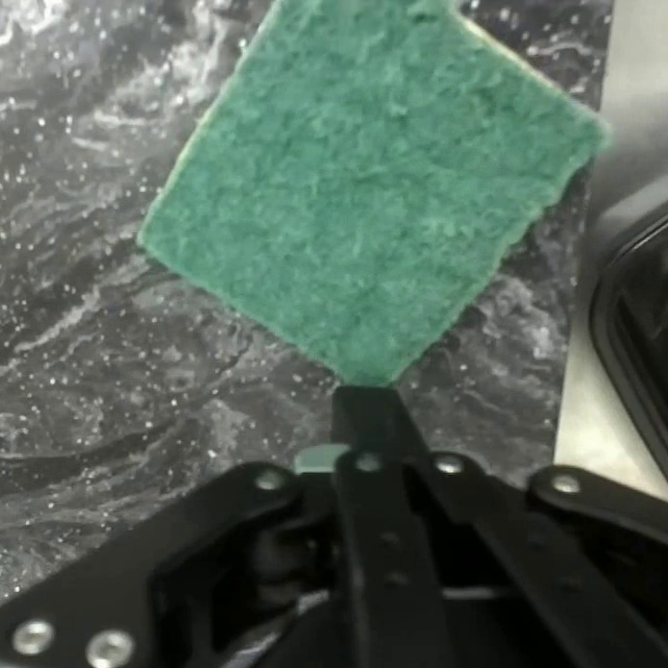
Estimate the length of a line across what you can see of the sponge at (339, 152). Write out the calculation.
True size ≈ 7.4 cm
Opposite edges: (228, 80), (503, 258)
Apparent size = sqrt((503 - 228)^2 + (258 - 80)^2) = 328 px
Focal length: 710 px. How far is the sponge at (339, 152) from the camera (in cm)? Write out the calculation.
Depth = focal length * true size / apparent size = 710 * 7.4 / 328 = 16.0 cm
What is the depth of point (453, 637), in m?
0.09
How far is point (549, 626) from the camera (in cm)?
8.3
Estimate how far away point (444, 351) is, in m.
0.18
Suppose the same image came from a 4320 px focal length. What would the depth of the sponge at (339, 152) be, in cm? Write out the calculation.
Depth = focal length * true size / apparent size = 4320 * 7.4 / 328 = 97.5 cm
